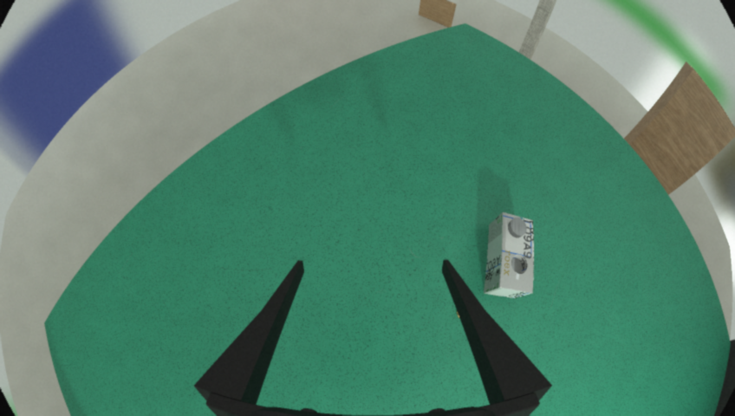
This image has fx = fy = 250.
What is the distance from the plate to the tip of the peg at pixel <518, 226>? 0.006 m
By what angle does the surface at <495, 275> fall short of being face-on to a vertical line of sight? 90°
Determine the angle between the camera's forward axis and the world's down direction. 27°
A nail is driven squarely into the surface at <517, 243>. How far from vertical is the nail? 0°
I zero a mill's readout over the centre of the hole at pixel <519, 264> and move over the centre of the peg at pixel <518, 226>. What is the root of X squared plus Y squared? 0.035 m
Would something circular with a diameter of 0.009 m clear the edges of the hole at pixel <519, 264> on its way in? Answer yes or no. yes
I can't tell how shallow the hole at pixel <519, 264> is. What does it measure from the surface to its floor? 0.009 m
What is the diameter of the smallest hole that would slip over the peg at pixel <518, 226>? 0.019 m
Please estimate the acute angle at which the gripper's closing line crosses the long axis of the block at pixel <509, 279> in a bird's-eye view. 76°
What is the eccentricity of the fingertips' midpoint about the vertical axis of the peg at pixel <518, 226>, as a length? 0.147 m
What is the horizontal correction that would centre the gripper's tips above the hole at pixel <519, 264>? 0.137 m
